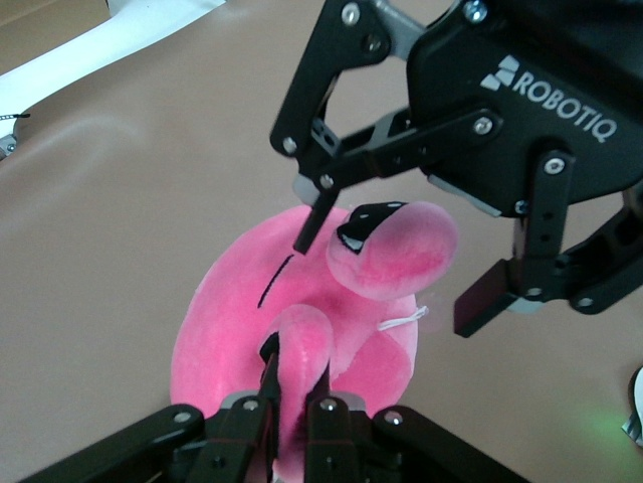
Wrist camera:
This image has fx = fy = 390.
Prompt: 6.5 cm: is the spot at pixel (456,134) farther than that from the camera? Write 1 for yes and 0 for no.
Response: 1

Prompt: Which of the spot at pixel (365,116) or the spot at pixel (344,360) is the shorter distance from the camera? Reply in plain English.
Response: The spot at pixel (344,360), I think.

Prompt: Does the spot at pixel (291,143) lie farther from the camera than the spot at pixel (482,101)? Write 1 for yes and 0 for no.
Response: 1

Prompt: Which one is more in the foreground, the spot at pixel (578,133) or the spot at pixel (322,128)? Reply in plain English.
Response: Closer: the spot at pixel (578,133)

